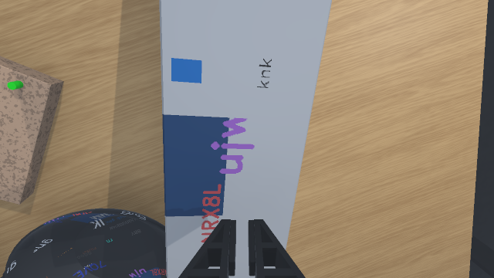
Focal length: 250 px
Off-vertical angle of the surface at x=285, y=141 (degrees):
90
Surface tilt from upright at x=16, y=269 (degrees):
27
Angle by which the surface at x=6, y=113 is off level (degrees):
0
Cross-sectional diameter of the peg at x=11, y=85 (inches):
0.2
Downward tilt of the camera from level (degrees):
67
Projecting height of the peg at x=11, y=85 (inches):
0.3
